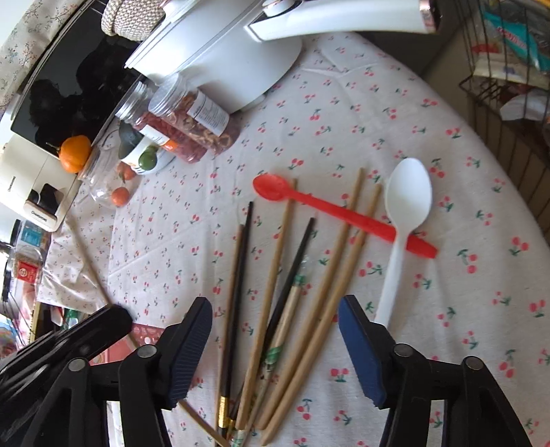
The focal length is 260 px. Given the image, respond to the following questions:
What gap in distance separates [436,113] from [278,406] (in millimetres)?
288

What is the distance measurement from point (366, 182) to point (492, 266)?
0.408 feet

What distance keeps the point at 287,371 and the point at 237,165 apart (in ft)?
0.79

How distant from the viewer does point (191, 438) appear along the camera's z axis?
8.09 inches

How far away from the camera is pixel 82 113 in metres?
0.43

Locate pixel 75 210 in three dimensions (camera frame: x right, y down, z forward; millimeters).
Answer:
(-582, -61, 571)

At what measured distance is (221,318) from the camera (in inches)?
9.54

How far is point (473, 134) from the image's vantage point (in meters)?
0.16

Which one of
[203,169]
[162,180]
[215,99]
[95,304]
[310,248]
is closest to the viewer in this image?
[310,248]

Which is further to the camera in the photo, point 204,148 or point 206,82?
point 204,148

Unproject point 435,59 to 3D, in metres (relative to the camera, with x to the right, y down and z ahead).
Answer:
(0.449, -0.488, 0.498)

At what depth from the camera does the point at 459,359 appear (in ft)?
0.39

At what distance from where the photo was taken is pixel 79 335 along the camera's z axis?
11.3cm

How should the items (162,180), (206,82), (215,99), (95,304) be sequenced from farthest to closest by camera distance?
(95,304)
(162,180)
(215,99)
(206,82)

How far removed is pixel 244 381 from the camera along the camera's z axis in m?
0.20

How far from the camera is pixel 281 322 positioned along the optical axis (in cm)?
20.2

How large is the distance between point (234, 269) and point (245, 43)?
26.7 centimetres

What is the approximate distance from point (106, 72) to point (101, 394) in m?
0.65

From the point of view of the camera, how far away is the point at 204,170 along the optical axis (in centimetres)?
35.1

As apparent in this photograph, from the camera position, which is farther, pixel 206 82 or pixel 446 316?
pixel 206 82

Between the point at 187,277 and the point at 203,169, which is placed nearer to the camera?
the point at 187,277

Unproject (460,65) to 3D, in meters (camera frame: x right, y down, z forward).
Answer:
(0.514, -0.464, 0.463)

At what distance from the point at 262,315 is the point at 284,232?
7.7 cm
